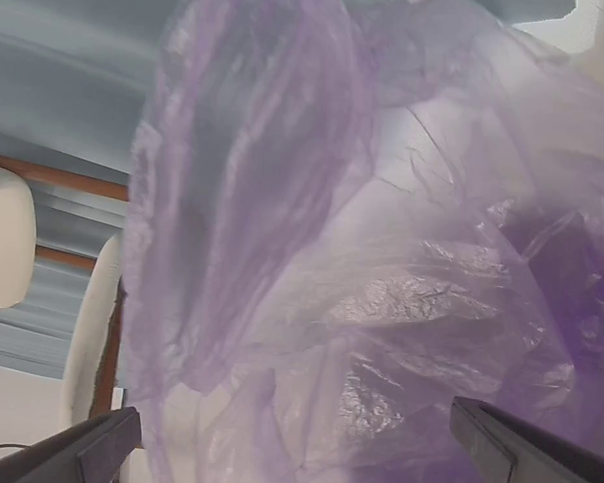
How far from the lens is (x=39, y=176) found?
449 millimetres

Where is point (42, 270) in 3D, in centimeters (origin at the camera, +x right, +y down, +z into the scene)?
(-77.8, 8.3, 86.1)

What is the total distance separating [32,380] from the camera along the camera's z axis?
2050mm

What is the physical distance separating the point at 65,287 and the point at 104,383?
75.4cm

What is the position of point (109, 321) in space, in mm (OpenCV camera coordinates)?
(-252, 104, 402)

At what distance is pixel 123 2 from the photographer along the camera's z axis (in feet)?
1.102

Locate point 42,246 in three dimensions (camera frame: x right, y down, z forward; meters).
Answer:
(-0.620, 0.009, 0.688)

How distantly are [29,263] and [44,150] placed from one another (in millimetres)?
326

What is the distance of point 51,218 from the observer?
64.5cm

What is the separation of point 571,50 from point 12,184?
2.742 feet

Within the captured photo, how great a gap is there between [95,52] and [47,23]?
3.14 inches

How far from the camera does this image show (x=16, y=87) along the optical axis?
0.388m

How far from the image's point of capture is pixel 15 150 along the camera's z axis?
0.424 m

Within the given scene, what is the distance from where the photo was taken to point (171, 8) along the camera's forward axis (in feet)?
1.186

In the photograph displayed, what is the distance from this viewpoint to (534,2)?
1.168ft

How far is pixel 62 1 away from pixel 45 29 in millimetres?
55

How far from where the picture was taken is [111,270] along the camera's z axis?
44.5 centimetres

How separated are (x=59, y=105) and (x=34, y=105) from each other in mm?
41
